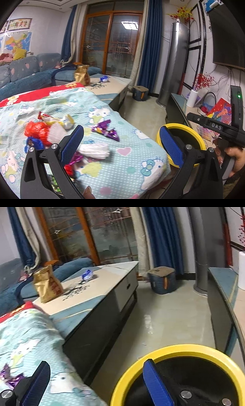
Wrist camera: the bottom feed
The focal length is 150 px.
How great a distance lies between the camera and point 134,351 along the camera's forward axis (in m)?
1.041

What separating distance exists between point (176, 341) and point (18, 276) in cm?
297.8

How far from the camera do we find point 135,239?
2.177 m

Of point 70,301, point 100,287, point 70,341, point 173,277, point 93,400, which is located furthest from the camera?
point 173,277

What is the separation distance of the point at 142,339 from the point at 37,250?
7.716 feet

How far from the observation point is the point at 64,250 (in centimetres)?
261.4

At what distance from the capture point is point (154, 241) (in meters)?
1.781

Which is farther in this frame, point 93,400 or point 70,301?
point 70,301

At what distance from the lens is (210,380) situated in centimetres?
29.2

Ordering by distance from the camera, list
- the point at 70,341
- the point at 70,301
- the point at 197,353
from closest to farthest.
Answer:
the point at 197,353 → the point at 70,341 → the point at 70,301

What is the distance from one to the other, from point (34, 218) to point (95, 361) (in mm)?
2756

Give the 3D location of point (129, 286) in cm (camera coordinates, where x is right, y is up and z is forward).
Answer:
(6.9, 18.7, 141.2)

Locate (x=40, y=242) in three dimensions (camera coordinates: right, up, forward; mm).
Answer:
(-1442, 1237, 2394)

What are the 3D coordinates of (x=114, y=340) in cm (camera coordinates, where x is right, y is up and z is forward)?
(-5.7, -25.6, 115.1)

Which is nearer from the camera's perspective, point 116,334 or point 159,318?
point 116,334

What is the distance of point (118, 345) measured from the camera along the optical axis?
1122mm

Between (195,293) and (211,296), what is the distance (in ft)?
2.228

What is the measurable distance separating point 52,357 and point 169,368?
0.270 meters

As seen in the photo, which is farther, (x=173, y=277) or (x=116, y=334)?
(x=173, y=277)

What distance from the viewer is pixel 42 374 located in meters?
0.085

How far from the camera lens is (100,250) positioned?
2.450 m

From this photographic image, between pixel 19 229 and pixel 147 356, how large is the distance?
119.47 inches

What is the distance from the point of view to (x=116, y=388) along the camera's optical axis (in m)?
0.265
